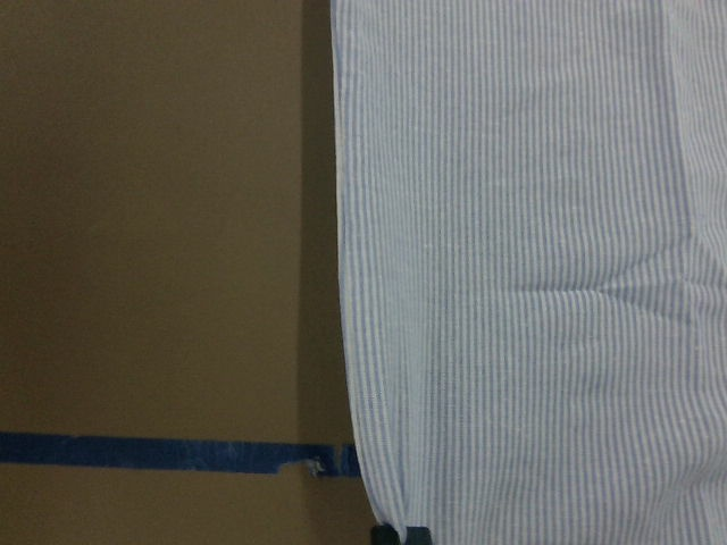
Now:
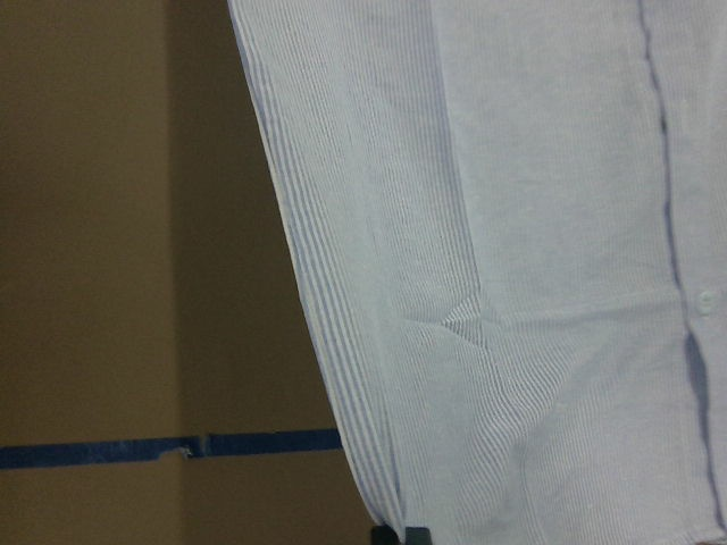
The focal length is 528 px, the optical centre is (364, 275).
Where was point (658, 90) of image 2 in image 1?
out of view
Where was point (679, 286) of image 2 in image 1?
out of view
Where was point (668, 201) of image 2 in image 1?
out of view
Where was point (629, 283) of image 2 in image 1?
out of view
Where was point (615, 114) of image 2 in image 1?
out of view
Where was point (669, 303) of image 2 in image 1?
out of view
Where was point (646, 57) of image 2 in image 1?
out of view
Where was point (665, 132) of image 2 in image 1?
out of view
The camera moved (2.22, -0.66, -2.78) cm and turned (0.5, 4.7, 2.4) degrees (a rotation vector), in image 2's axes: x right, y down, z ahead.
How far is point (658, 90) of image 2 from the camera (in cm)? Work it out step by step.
Match in image 1: out of view, so can't triangulate
Depth by eye ≈ 28.6 cm
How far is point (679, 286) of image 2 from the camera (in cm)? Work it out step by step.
Match in image 1: out of view, so can't triangulate
Depth by eye ≈ 27.6 cm
